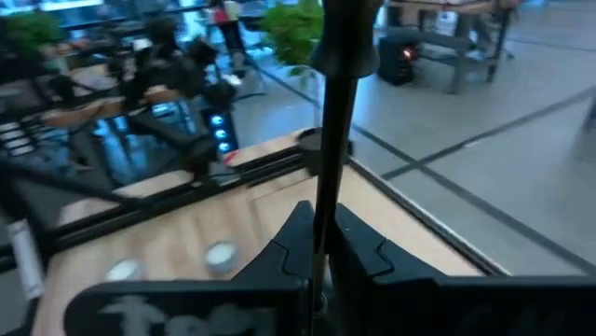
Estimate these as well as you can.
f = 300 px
From where the picture was taken, pixel (403,174) is about 2.13 m away.
The range from the camera to pixel (543,271) is 1.42 m.
Measured point to point, pixel (145,163) and pixel (543,271) are 2.45 m apart.
